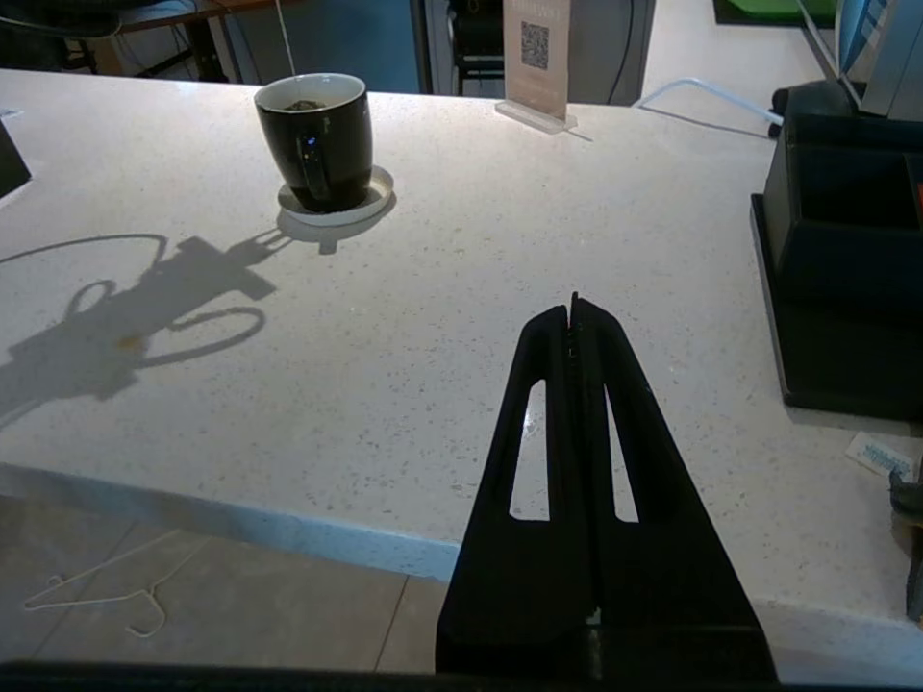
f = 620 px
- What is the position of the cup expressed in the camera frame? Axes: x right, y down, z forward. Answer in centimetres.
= -15.5, -16.5, 48.0
